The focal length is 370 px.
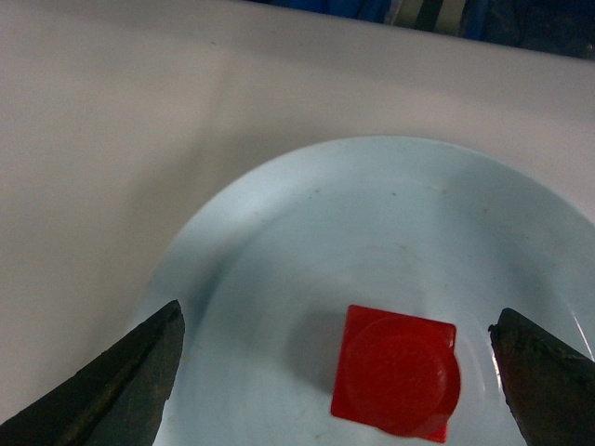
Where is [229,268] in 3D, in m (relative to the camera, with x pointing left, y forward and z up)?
(0.030, 0.149, -0.015)

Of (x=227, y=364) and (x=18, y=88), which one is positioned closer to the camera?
(x=227, y=364)

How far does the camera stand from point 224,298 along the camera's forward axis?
0.146 m

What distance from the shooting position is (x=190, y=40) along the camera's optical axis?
189 mm

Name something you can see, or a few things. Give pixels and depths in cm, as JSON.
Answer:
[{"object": "red block", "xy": [398, 382], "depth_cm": 9.4}]

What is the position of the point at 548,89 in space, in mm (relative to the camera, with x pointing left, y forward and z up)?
(-105, 160, 61)

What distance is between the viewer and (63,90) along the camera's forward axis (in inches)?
7.49

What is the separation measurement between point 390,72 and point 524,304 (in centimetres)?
11.2

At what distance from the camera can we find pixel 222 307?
0.146 metres

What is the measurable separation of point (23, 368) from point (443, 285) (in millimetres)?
172

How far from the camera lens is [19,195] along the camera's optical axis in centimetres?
17.6

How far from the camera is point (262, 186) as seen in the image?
0.154m

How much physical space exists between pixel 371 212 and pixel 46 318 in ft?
0.471

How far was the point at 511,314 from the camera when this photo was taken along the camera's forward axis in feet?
0.305

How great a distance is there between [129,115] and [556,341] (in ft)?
0.623

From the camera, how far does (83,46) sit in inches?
7.75

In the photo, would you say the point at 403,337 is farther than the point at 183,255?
No
